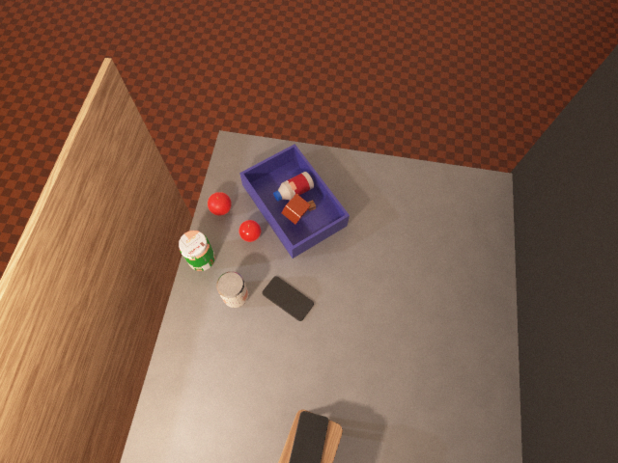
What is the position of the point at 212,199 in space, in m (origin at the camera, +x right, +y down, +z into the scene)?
(-0.288, -0.097, 1.312)

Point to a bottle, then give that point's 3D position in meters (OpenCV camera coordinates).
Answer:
(294,186), at (-0.042, -0.136, 1.323)

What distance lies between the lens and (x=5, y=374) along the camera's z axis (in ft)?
3.38

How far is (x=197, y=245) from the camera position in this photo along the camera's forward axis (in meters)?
1.18

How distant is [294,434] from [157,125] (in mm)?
2157

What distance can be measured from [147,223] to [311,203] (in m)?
0.72

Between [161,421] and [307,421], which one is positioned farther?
[161,421]

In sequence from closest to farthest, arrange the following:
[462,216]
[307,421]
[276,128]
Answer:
1. [307,421]
2. [462,216]
3. [276,128]

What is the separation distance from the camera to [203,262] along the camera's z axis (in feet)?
4.04

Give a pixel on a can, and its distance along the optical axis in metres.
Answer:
(232, 289), 1.152 metres

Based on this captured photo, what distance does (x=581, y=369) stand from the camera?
0.92 m

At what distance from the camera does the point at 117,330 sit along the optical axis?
158.5 cm

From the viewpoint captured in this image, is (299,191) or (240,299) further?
(299,191)

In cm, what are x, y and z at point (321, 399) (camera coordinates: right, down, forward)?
(3.2, 44.3, 115.0)

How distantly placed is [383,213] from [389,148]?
1334 mm

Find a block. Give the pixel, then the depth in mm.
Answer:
(295, 208), 1270 mm

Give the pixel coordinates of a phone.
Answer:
(288, 298)

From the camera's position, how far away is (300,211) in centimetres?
127.1

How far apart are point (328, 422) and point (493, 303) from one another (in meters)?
0.60

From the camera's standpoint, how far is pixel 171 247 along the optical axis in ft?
6.58

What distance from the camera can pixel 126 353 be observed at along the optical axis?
5.548ft
